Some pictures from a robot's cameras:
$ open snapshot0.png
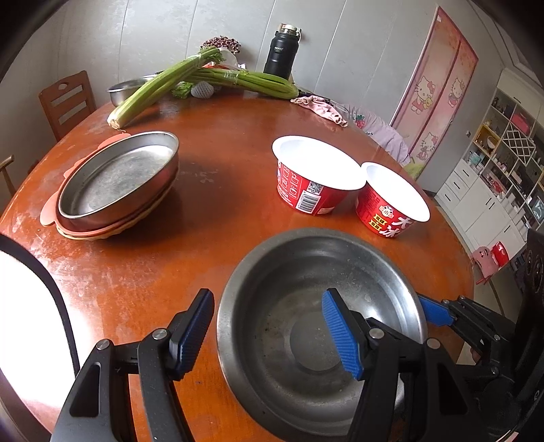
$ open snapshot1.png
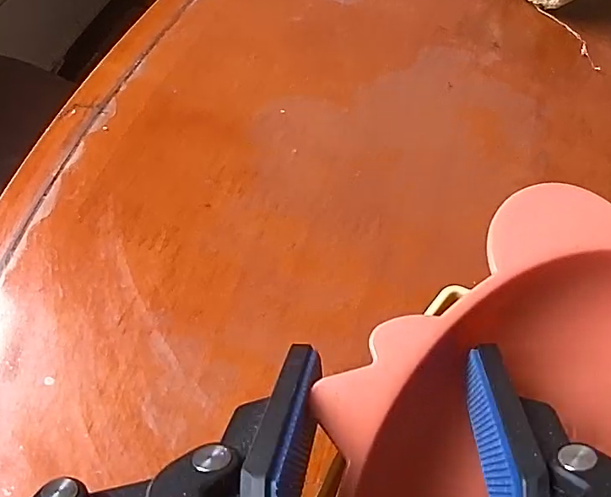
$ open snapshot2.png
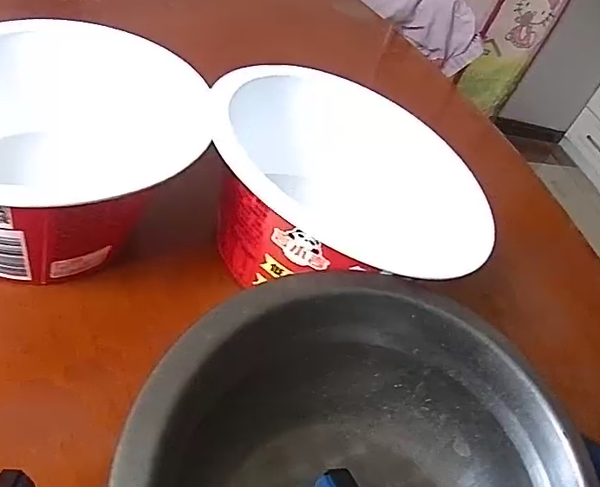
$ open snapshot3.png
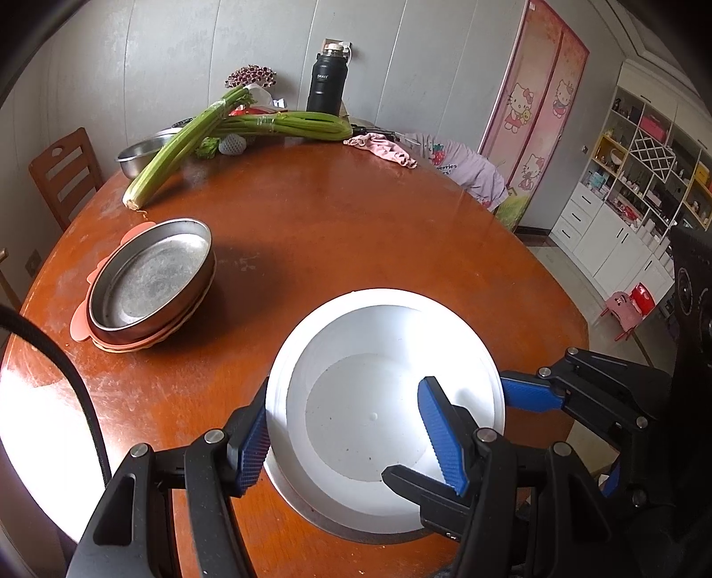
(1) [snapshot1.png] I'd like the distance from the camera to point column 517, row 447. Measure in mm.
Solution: 79
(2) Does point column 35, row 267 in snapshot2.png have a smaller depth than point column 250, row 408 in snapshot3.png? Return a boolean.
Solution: False
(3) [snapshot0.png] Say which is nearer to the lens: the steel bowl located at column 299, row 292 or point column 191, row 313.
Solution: point column 191, row 313
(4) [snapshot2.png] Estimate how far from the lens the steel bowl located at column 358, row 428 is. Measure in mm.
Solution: 156
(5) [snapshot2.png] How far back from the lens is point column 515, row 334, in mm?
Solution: 244
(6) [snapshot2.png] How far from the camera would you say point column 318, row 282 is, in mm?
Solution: 142
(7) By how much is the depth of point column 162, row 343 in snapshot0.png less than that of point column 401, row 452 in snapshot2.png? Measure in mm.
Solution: 89
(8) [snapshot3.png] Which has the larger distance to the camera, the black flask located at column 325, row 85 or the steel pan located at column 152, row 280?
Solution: black flask
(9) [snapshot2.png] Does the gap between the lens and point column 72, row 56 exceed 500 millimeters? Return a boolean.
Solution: False
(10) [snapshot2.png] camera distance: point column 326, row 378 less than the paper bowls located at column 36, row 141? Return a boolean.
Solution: True
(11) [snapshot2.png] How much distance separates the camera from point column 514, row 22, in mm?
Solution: 1939
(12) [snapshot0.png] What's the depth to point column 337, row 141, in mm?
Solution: 426
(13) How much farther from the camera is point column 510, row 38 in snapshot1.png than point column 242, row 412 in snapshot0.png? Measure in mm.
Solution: 131
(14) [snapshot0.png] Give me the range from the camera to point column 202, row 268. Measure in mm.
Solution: 160
